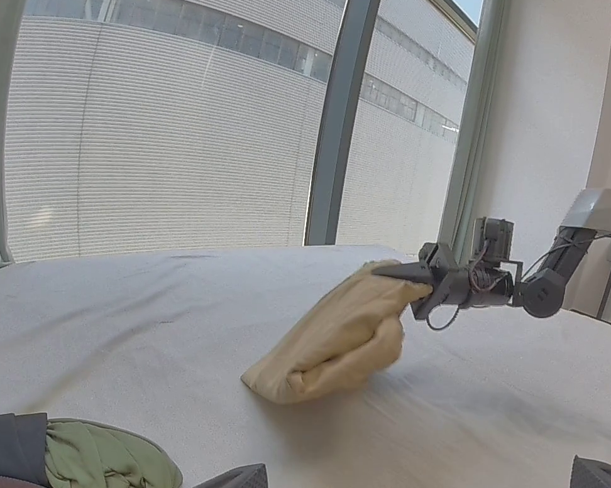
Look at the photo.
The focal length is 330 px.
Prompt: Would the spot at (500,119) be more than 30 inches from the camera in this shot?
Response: Yes

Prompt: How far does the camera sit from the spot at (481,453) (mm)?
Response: Around 300 millimeters

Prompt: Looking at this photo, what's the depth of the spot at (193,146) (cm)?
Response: Around 131.7 centimeters

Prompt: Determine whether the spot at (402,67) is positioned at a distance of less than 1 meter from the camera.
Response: No

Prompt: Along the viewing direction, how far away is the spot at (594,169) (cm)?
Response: Around 154.0 centimeters

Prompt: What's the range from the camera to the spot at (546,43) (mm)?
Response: Around 1625 millimeters

